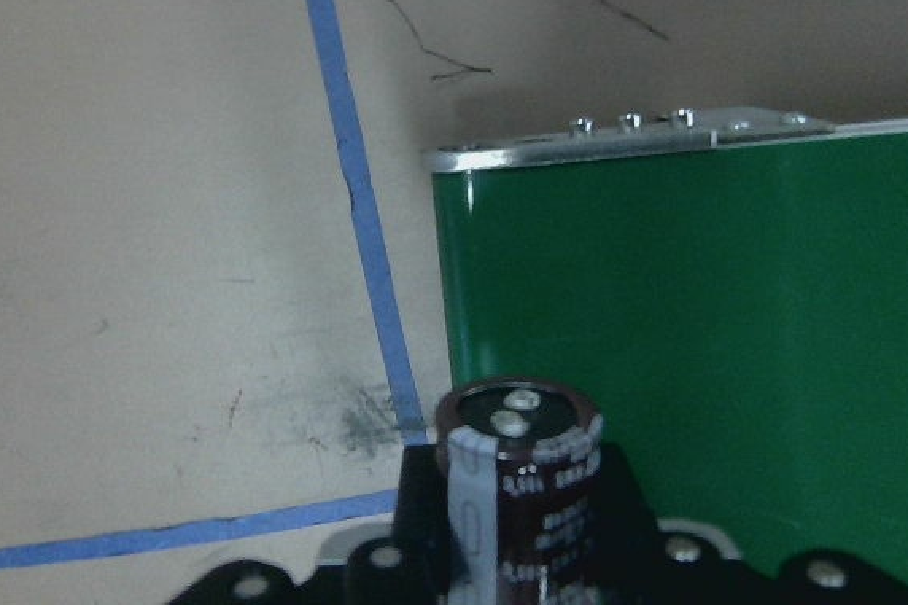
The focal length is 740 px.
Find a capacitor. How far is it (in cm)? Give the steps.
Location: (517, 437)
Edges: (449, 491), (590, 491)
Size in pixels = 590 - 449 = 141 px
True size: about 2.6 cm
Distance from the camera = focal length * true size / size in pixels = 740 * 2.6 / 141 = 13.6 cm
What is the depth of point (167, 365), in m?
0.297
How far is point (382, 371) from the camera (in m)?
0.295
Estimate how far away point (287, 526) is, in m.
0.310
